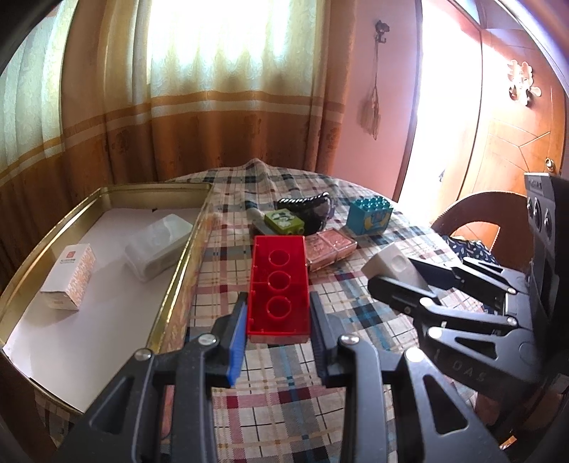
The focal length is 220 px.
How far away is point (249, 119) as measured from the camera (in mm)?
574

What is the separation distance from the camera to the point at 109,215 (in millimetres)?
257

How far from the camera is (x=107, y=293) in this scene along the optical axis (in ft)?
0.513

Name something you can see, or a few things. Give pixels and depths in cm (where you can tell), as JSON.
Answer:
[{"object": "red toy brick", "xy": [280, 288], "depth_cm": 11.7}, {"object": "plaid tablecloth", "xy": [285, 409], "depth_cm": 11.1}, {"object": "small printed carton", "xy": [68, 275]}]

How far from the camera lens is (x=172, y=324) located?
12.1cm

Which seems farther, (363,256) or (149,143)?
(149,143)

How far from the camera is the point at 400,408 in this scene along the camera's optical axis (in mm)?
49

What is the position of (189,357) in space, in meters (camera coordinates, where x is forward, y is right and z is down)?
(0.066, -0.032, 0.041)

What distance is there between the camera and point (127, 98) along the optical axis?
1.446ft

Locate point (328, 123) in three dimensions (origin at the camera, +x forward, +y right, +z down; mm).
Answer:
(601, 160, -379)

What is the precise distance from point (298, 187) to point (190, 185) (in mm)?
196

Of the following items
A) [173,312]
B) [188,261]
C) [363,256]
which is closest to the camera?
[173,312]

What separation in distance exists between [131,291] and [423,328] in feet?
0.740

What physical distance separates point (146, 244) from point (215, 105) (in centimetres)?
53.4

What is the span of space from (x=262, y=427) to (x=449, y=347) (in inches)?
4.52

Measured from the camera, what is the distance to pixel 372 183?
95.8cm

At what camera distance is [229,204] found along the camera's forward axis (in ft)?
1.075

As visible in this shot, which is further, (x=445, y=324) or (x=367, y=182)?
(x=367, y=182)
